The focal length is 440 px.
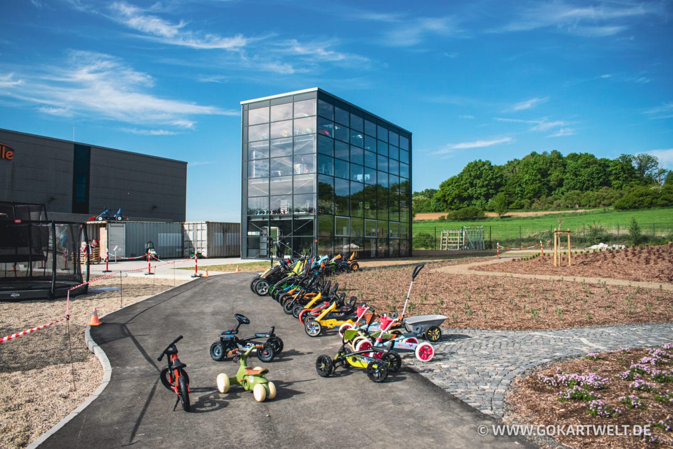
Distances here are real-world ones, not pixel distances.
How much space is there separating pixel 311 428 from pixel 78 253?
12.0 m

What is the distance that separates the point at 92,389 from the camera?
609 cm

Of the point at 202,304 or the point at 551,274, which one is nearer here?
the point at 202,304

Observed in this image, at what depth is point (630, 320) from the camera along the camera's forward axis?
980 centimetres

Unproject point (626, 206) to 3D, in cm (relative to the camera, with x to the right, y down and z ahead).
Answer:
(4201, -266, 6369)

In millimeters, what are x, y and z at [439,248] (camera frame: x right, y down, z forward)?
(12763, 2988, 54406)

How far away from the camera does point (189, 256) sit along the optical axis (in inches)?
1448

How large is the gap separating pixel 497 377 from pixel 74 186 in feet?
156

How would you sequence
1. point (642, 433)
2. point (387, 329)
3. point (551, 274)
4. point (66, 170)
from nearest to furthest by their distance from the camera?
point (642, 433)
point (387, 329)
point (551, 274)
point (66, 170)

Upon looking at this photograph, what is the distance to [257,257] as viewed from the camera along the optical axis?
31875 mm

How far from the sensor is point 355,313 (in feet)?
32.3

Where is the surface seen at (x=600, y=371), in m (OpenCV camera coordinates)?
(3.63, 2.02, 6.06)

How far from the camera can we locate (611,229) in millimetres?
45469

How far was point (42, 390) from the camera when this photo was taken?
19.9ft

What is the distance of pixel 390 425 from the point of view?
15.7ft

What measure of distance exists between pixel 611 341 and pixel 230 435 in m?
6.92

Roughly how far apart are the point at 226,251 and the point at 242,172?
27.3 ft

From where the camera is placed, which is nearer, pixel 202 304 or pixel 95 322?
pixel 95 322

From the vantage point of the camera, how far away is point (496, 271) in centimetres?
2094

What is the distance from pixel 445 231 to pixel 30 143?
4519cm

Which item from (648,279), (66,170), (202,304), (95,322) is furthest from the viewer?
(66,170)

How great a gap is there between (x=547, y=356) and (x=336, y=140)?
26106 millimetres

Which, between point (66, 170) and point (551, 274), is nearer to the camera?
point (551, 274)
